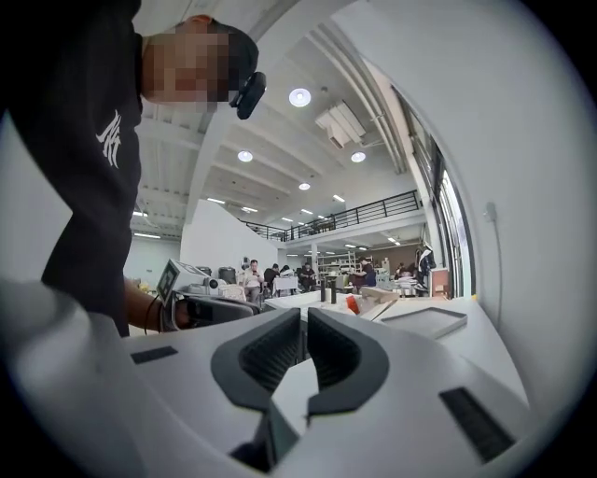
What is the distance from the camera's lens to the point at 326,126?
391.5cm

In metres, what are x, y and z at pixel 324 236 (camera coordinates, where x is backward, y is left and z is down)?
(-6.859, -1.172, -0.078)

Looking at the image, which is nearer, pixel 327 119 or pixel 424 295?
pixel 424 295

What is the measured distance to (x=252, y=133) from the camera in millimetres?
3994

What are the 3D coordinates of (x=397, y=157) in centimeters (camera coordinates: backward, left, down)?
(-431.9, -374.1, -311.1)

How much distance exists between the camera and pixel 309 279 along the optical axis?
5.038 m

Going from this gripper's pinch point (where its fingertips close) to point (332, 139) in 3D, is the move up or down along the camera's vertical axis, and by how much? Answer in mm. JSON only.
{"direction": "up", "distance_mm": 3262}

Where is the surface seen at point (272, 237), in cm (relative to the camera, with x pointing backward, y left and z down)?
(-801.8, 159.3, -3.7)

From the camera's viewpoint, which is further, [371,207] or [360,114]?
[371,207]

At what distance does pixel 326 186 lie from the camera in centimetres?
657.1

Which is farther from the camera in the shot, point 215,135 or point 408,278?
point 408,278

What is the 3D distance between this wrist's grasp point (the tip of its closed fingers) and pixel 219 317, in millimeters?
127

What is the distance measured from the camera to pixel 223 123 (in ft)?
3.461

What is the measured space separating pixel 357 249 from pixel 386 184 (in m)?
3.555

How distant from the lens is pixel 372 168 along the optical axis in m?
5.499

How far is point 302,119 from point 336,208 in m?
4.472

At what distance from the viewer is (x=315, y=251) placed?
23.143 feet

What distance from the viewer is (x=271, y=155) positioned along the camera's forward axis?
5.035 metres

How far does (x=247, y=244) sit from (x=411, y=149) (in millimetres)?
7199

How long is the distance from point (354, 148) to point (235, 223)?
5.677 m

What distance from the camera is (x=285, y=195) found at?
760.9cm

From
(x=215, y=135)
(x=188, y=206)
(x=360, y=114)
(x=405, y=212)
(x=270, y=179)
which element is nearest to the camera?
(x=215, y=135)

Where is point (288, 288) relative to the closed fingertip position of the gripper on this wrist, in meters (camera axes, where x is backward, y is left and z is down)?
(-4.095, 0.356, 1.520)

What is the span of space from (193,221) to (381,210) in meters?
7.066

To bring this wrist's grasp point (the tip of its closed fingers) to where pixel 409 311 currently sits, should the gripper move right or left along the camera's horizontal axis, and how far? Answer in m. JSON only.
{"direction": "right", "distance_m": 0.678}

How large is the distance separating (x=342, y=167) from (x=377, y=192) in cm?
202.3

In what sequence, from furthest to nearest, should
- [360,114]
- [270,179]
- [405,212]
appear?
[270,179] > [405,212] > [360,114]
